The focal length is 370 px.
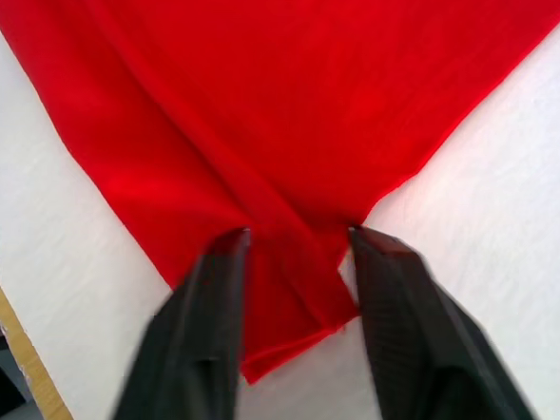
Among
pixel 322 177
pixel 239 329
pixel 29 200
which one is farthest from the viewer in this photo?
pixel 29 200

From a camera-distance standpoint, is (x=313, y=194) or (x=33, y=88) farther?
(x=33, y=88)

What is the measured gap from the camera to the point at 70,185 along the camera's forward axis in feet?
0.453

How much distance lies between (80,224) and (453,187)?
12.2 centimetres

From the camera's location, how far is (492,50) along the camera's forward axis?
0.350 feet

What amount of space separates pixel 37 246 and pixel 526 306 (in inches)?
6.12

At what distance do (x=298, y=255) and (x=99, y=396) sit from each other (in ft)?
0.239

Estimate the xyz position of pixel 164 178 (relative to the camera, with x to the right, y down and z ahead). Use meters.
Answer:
(-0.038, -0.011, 0.123)

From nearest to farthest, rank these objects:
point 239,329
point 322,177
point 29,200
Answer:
point 239,329, point 322,177, point 29,200

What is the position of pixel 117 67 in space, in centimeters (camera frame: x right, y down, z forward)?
(-6.7, -5.8, 14.9)

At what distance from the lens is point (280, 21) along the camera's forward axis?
0.425 ft

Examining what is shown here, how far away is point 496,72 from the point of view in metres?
0.105

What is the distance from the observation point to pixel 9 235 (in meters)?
0.140

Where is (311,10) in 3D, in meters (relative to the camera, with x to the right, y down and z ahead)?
(0.011, -0.069, 0.127)

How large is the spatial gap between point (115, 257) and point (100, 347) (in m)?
0.028

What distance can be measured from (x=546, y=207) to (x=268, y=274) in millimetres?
73

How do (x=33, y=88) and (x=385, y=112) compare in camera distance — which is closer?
(x=385, y=112)

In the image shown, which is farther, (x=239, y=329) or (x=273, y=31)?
(x=273, y=31)

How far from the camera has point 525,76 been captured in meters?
0.102

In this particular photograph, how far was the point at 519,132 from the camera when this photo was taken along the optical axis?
9.9cm

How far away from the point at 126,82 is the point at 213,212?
0.244ft

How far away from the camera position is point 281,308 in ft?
0.315

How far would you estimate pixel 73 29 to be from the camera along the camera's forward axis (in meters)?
0.161
